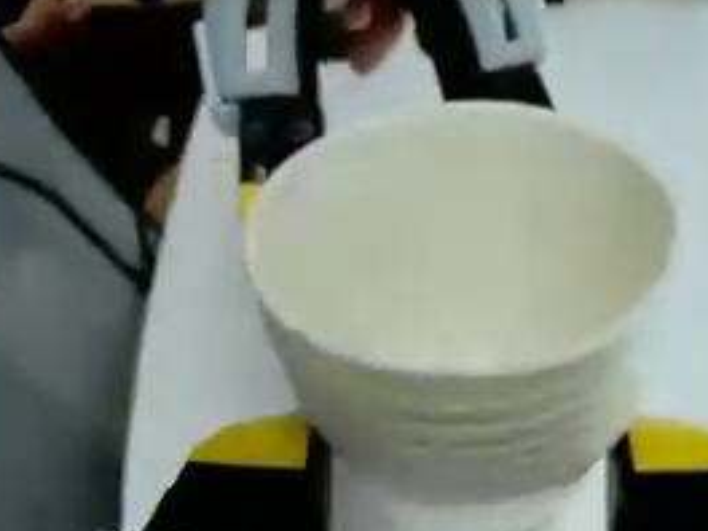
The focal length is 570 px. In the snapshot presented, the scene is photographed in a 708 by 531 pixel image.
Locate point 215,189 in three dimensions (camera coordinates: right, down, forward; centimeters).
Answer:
(-9.0, -4.6, 35.8)

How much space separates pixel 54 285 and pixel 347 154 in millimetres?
212

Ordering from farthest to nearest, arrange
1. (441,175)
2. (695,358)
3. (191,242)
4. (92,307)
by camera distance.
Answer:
(191,242)
(92,307)
(695,358)
(441,175)

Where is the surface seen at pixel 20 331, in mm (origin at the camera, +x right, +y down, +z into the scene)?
(-154, 36, 229)

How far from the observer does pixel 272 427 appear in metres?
0.108

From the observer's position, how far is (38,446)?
0.214 metres

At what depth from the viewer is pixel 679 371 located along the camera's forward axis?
0.751 ft

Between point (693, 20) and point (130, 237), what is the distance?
1.952ft

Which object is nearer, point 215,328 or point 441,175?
point 441,175

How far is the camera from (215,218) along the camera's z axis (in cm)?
33.8

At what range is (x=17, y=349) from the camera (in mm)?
224

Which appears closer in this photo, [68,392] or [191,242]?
[68,392]

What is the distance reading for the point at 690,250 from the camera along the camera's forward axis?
280 mm

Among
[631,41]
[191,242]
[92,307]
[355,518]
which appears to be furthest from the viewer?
[631,41]

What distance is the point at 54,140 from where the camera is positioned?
27.7cm

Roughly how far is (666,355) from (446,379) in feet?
0.716

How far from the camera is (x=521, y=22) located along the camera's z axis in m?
0.145

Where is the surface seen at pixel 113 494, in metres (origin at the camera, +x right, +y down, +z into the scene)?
(-0.114, 0.108, 0.233)

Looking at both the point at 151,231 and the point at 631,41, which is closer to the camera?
the point at 151,231

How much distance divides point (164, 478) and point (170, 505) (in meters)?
0.157

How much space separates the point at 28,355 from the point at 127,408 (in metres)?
0.059

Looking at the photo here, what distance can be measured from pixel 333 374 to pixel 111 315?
0.245 metres

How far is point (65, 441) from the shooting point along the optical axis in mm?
227
